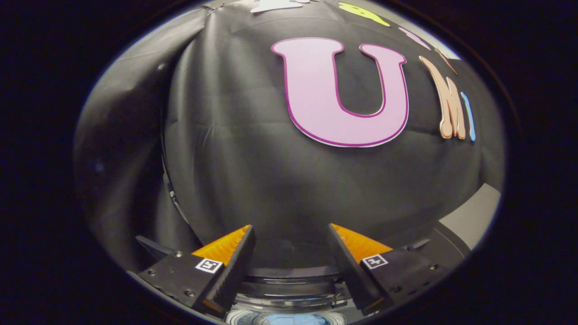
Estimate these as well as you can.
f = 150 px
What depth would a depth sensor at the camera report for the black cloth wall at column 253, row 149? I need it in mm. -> 281 millimeters, roughly.
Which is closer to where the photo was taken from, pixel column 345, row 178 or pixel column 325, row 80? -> Pixel column 325, row 80.
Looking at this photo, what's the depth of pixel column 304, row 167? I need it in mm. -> Its depth is about 288 millimeters.
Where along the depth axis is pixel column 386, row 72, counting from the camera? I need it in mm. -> It's 198 millimeters away.
